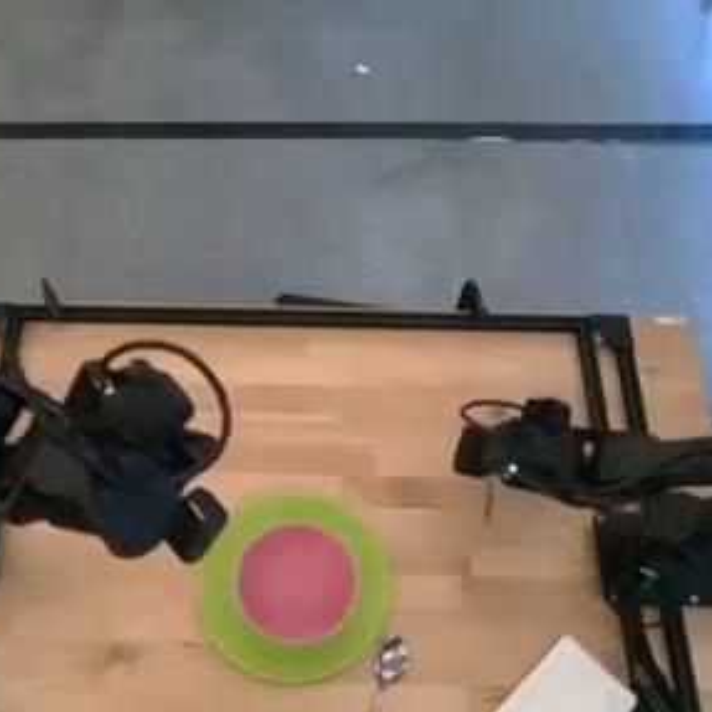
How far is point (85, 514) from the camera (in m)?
0.475
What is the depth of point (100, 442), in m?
0.575
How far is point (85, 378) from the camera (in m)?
0.635
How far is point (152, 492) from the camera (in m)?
0.505
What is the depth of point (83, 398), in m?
0.641
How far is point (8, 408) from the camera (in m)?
0.505
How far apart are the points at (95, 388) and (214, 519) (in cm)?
15.0
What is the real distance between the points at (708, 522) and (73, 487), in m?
0.717
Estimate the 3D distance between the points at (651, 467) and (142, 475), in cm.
56.2
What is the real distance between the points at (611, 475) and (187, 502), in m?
0.485
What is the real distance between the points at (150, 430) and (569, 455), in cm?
51.9
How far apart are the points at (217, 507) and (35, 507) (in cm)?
13.6
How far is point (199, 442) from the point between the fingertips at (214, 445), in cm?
2.1
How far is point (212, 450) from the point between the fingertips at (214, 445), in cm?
2.1
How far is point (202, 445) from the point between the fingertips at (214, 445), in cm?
2.8
